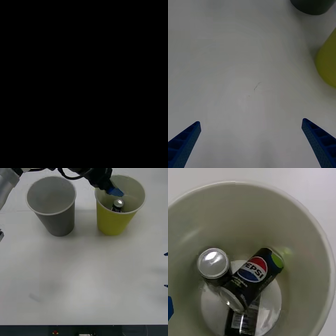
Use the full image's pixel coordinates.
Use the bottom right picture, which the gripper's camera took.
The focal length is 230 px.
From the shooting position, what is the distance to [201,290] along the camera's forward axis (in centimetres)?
42.9

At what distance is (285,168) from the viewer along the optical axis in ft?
1.82

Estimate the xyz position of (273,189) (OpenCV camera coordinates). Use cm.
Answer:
(2.5, -7.4, 26.0)

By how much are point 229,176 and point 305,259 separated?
341mm

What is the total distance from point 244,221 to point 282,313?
0.19m

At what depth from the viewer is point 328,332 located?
16.69 inches

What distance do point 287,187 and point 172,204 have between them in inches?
13.70

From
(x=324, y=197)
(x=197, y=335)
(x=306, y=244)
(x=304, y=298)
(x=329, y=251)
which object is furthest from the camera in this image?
(x=324, y=197)

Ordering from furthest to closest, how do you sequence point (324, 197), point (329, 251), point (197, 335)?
point (324, 197)
point (197, 335)
point (329, 251)

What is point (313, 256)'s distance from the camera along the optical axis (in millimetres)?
261

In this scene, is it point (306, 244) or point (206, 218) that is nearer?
point (306, 244)

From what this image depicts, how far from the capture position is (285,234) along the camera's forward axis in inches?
12.17

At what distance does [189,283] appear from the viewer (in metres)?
0.38

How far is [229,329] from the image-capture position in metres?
0.38

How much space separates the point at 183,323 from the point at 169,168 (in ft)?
1.30

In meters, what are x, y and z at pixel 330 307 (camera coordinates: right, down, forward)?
(0.075, 0.053, 0.216)

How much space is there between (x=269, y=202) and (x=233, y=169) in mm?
316

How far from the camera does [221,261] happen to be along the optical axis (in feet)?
1.13

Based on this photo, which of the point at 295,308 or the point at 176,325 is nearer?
the point at 176,325

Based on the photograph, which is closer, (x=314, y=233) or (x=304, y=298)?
(x=314, y=233)

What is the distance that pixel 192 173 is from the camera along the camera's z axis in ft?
1.78

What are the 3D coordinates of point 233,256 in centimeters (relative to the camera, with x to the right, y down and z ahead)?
(-3.3, 0.8, 42.7)

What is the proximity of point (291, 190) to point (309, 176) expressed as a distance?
65 mm
